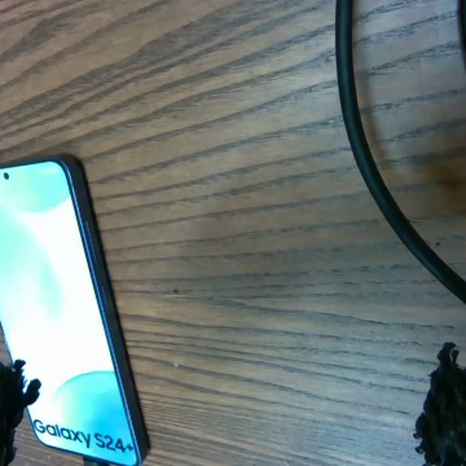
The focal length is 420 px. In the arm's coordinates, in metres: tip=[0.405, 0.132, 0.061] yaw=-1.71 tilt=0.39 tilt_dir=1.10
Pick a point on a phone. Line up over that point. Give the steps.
Phone: at (26, 199)
Going straight down, the gripper lands at: (296, 274)
Gap right in the image ≈ -0.122 m
Gap up in the image ≈ 0.018 m
Image right, in the arm's axes = (cos(yaw), sin(yaw)) = (cos(-1.71), sin(-1.71)) = (-0.139, -0.990)
Image up, in the arm's axes = (-sin(yaw), cos(yaw)) = (0.990, -0.139)
Move = gap right × image right + gap up × image up = -0.122 × (-0.139, -0.990) + 0.018 × (0.990, -0.139) = (0.035, 0.118) m
Goal = tip + move = (0.405, 0.132) + (0.035, 0.118) = (0.440, 0.250) m
Distance to move = √(0.035² + 0.118²) = 0.123 m
Lined up before moving (within 0.02 m)? 0.123 ≥ 0.02, so no
